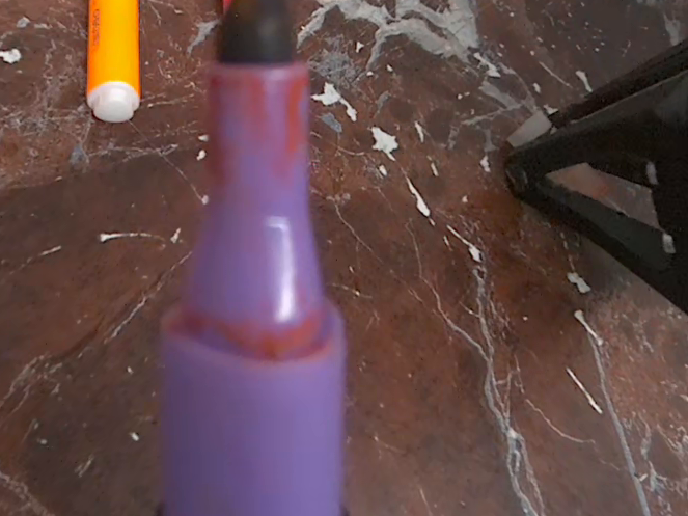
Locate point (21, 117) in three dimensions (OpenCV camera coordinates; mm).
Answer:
(-96, -39, 194)

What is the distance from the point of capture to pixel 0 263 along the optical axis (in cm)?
17.8

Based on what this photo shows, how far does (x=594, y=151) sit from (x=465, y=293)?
0.06 m

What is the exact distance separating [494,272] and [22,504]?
0.515 ft

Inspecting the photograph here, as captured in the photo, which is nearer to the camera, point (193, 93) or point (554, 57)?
point (193, 93)

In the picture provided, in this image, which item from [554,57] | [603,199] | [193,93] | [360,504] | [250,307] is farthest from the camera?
[554,57]

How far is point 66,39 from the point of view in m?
0.21

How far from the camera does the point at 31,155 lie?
0.628 feet

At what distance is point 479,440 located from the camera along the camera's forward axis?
0.728 ft

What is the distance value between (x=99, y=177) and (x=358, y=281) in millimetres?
85

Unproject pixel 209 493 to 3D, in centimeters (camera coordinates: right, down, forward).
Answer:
(-1.1, 1.6, 5.6)

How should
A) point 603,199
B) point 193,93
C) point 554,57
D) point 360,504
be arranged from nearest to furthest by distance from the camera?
point 360,504 < point 193,93 < point 603,199 < point 554,57

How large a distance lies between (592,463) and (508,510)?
34 mm

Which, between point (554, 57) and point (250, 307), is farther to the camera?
point (554, 57)

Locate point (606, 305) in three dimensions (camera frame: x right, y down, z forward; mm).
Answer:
(89, 13, 262)

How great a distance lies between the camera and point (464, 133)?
26.4cm

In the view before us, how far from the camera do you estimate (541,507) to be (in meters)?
0.22

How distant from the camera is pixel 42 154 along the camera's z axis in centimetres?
19.2

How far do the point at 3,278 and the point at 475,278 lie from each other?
0.15 meters

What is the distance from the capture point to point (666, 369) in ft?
0.86

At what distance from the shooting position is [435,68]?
270mm
